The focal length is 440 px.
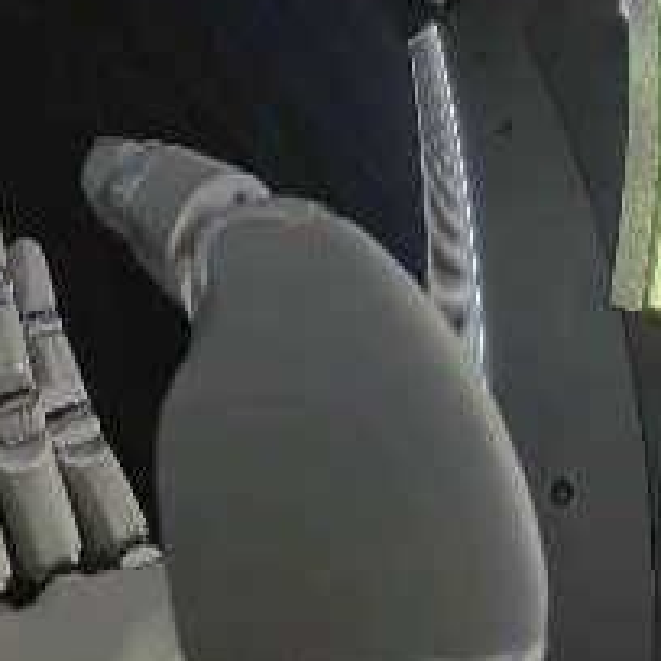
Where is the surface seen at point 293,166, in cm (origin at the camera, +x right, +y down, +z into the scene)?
(-8.9, -35.1, 115.7)

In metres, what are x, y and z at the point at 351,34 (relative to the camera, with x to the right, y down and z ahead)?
(0.147, -0.993, 1.746)

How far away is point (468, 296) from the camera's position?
211.1 cm

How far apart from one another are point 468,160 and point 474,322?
2.377 feet

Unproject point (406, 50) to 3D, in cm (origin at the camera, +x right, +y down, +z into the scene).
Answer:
(57.4, -141.3, 269.1)

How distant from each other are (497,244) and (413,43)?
4.586 feet

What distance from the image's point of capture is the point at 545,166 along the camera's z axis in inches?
78.92

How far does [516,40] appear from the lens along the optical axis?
2251 mm

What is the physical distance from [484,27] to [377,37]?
2.624ft

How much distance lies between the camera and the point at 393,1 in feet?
8.542

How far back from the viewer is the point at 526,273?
6.398 feet

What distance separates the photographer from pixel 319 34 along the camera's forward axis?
1.451 meters

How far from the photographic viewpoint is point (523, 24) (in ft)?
7.349

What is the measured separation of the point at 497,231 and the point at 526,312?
14.32 inches

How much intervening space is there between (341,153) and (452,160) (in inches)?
45.18

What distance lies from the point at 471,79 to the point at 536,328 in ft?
4.083

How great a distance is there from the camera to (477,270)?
211.8 centimetres

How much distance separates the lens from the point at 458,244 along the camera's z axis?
2224mm
